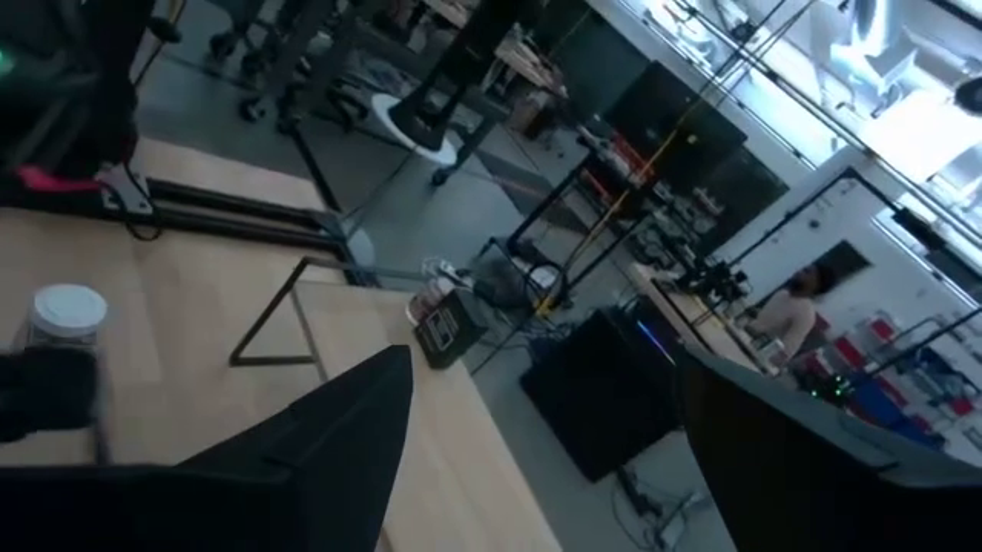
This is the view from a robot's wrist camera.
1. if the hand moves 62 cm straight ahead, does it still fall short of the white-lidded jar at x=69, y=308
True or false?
false
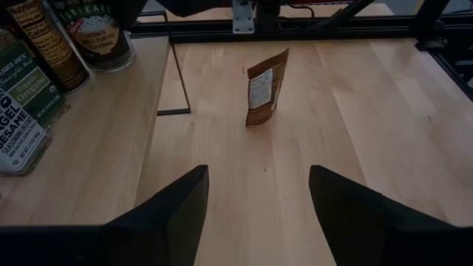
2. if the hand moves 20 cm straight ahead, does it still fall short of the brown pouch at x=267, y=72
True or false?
true
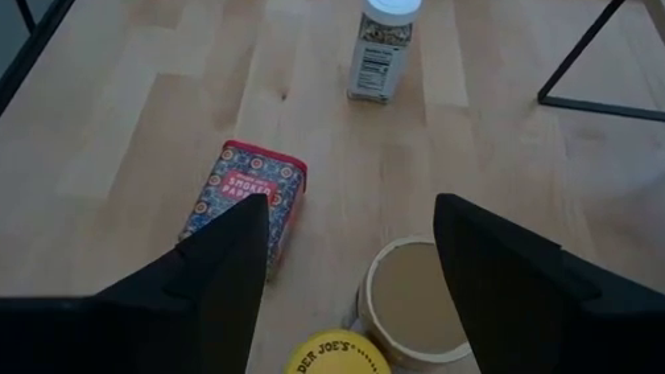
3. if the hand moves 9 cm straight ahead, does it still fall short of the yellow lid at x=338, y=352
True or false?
false
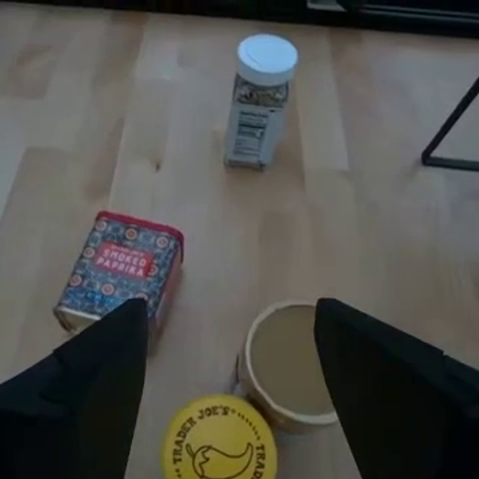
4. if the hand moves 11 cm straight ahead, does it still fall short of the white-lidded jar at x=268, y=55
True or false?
true
